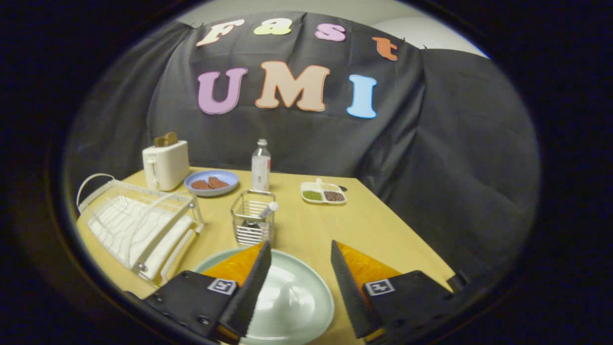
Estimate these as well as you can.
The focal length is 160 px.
Next: the spot at pixel <324, 247> or the spot at pixel <214, 277>, which is closer to the camera? the spot at pixel <214, 277>
Give the 3D distance separating the spot at pixel <244, 232> and the spot at pixel <324, 247>. Roughly is fine. Write numbers in words. eighteen centimetres
Does the spot at pixel <244, 232> or the spot at pixel <209, 224> sit farther from the camera? the spot at pixel <209, 224>
how far between the spot at pixel <320, 70> and the spot at pixel <375, 228>
Roughly is fine. Write numbers in words. eighty-five centimetres
